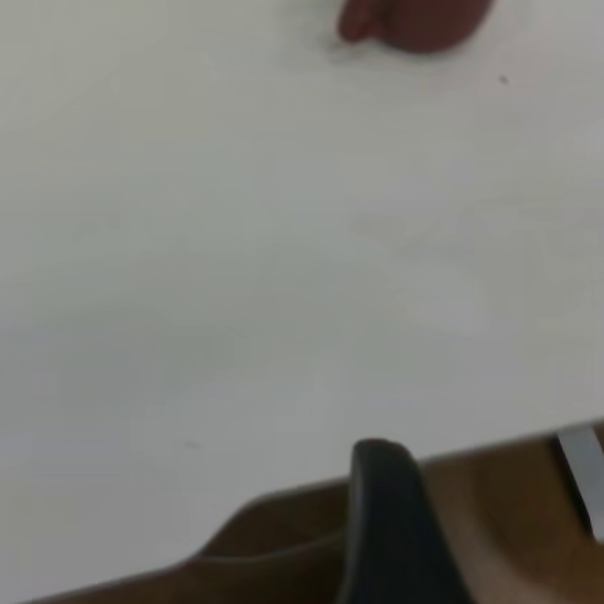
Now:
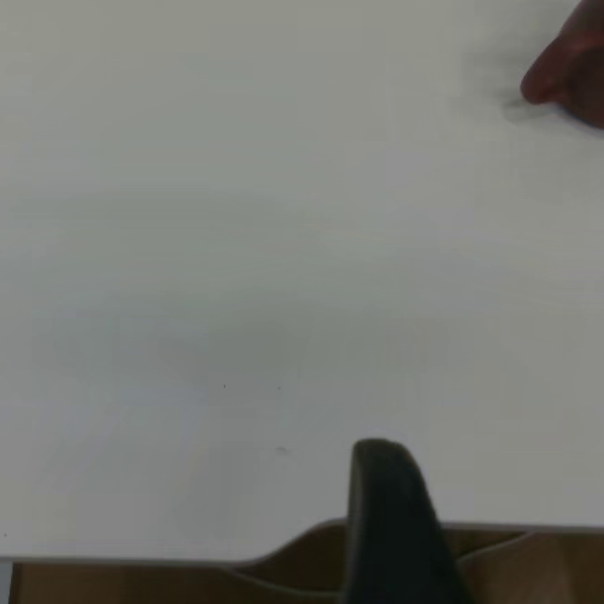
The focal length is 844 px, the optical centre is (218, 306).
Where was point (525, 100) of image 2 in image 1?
[344, 40]
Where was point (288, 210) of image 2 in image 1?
[138, 198]
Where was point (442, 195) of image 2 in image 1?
[286, 151]
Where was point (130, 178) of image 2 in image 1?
out of view
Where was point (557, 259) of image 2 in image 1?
[405, 190]
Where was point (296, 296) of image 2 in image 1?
[165, 283]
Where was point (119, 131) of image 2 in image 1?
out of view
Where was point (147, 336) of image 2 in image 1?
[22, 359]
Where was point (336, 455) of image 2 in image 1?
[238, 432]
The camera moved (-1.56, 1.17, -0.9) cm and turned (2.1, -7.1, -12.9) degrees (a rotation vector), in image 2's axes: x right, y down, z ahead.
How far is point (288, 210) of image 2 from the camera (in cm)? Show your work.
Same point in image 1: (138, 198)
Lens distortion: small
With the camera's turn undone = (138, 198) rotated by (-2.1, 7.1, 12.9) degrees = (265, 226)
Parallax in x = 265 − 288 = -23 px
Pixels from centre = 265 − 218 = 47 px
Depth = (focal length × move right − pixels from centre × move ahead) ÷ parallax = (844 × (-1.56) − 47 × (-0.9)) ÷ (-23) = (-1316.64 − (-42.3)) ÷ (-23) = -1274.34 ÷ (-23) = 55.4 cm
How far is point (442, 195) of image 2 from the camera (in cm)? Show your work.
Same point in image 1: (286, 151)
Lens distortion: small
With the camera's turn undone = (286, 151) rotated by (-2.1, 7.1, 12.9) degrees = (422, 211)
Parallax in x = 422 − 442 = -20 px
Pixels from centre = 422 − 218 = 204 px
Depth = (focal length × move right − pixels from centre × move ahead) ÷ parallax = (844 × (-1.56) − 204 × (-0.9)) ÷ (-20) = (-1316.64 − (-183.6)) ÷ (-20) = -1133.04 ÷ (-20) = 56.7 cm
